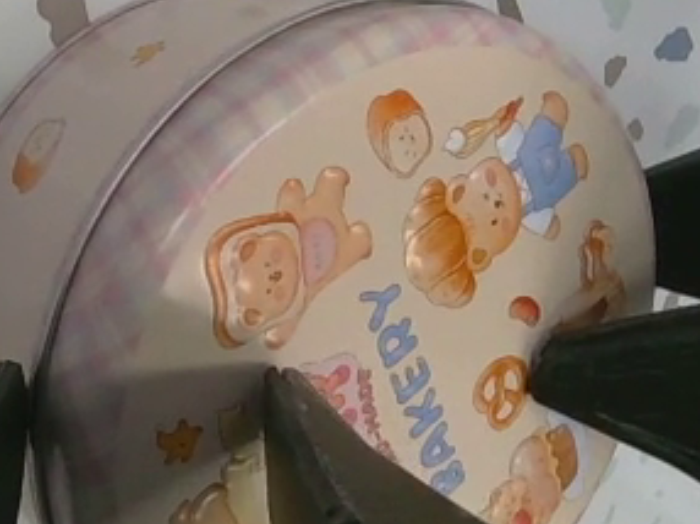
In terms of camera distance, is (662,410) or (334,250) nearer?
(334,250)

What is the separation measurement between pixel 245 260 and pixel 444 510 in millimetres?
59

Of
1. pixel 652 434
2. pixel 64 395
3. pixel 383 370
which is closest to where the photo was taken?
pixel 64 395

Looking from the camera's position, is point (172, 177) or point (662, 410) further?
point (662, 410)

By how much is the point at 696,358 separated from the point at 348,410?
0.199 feet

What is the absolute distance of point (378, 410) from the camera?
166mm

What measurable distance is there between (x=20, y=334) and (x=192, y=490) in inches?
1.44

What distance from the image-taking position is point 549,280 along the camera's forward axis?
18.6 cm

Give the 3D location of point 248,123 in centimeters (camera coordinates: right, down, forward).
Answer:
(-1.5, -2.0, 13.7)

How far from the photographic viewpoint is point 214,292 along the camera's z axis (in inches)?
5.43

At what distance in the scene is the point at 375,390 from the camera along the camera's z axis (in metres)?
0.16

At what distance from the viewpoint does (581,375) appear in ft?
0.60

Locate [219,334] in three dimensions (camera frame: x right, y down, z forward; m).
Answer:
(-0.020, 0.011, 0.141)

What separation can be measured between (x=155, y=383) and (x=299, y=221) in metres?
0.03

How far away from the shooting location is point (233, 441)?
0.15 metres

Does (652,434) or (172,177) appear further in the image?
(652,434)

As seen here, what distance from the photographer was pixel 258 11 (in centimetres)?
16.3

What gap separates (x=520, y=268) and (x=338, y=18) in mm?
58

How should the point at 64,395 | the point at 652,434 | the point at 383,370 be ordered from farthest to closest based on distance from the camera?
the point at 652,434, the point at 383,370, the point at 64,395

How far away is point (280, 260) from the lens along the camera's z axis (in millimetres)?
144

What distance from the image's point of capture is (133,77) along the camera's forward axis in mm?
155

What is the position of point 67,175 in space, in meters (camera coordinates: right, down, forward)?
(-0.046, -0.014, 0.149)

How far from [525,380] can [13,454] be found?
10.2cm
